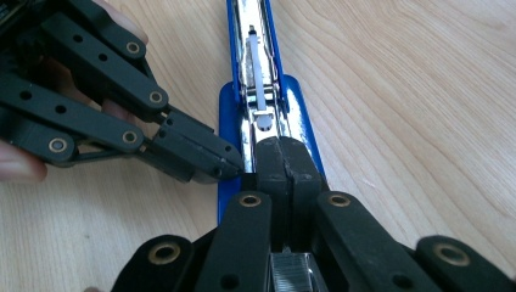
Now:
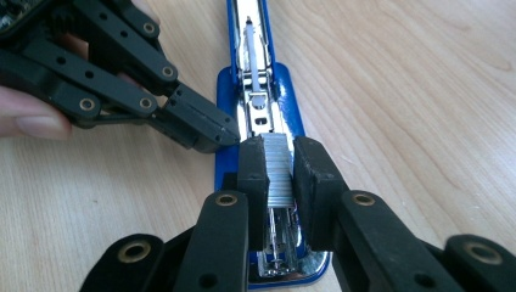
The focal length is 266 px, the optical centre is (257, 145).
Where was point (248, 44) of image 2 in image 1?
[252, 56]
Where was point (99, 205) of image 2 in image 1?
[91, 240]
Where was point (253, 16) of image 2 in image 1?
[257, 25]
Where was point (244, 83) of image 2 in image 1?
[247, 100]
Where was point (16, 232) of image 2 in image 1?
[0, 275]
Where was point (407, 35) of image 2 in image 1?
[431, 38]
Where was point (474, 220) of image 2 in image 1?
out of view
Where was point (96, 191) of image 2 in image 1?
[89, 225]
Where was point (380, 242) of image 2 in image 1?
on the gripper
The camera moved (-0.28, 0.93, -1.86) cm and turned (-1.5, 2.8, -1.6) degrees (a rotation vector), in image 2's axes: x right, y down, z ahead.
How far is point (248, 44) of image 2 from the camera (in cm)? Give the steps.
Match in image 1: (252, 56)
Lens distortion: small
Without the rotation = (252, 56) rotated by (1.5, -2.8, 1.6) degrees = (241, 48)
Parallax in x = 241 - 248 = -7 px, too small to triangulate
Estimated depth: about 15.6 cm
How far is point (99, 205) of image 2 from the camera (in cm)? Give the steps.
Match in image 1: (91, 240)
Lens distortion: small
Without the rotation = (91, 240) rotated by (1.5, -2.8, 1.6) degrees = (71, 230)
Parallax in x = 71 - 99 = -28 px
Pixels from centre = 71 - 257 = -186 px
Depth = (focal length * move right - pixels from centre * move ahead) / parallax = (266 * (-0.28) - (-186) * (-1.86)) / (-28) = (-74.48 - 345.96) / (-28) = -420.44 / (-28) = 15.0 cm
